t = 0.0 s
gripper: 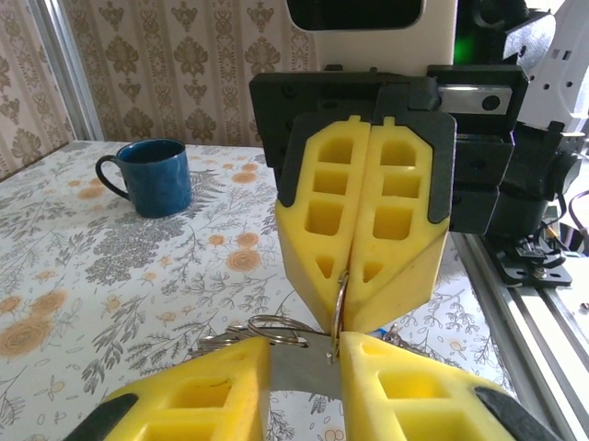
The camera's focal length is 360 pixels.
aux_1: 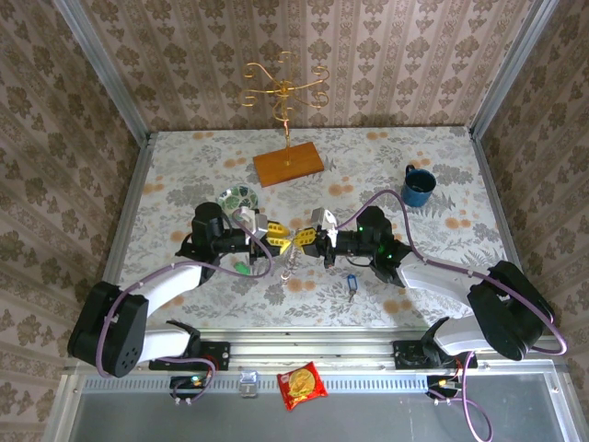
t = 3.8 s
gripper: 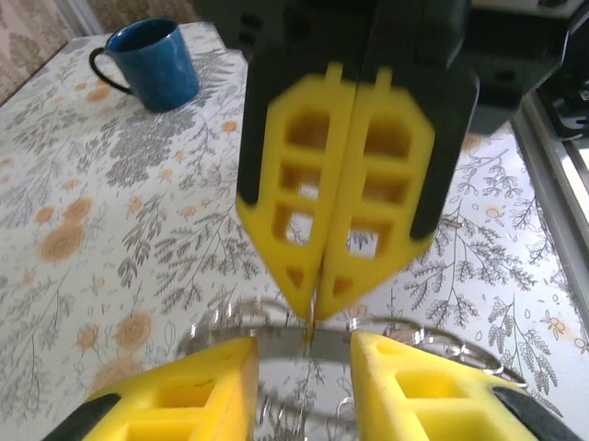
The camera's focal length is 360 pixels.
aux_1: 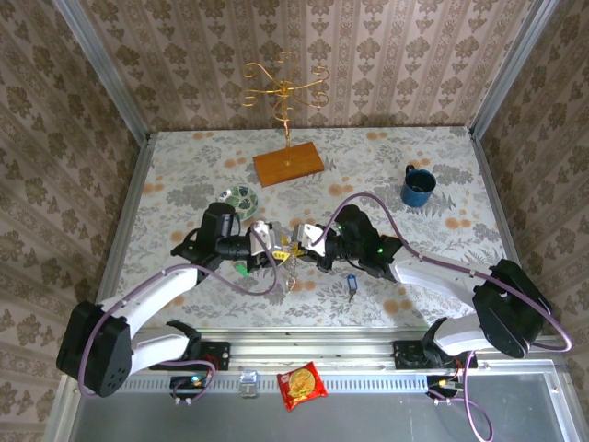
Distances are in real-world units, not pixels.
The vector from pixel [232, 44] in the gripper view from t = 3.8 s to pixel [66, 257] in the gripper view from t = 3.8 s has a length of 31.4 cm.
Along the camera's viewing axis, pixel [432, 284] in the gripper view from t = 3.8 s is 25.9 cm out.
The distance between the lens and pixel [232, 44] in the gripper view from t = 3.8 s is 11.0 cm.
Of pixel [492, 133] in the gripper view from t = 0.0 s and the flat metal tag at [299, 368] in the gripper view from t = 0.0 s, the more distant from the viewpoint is pixel [492, 133] in the gripper view from t = 0.0 s.
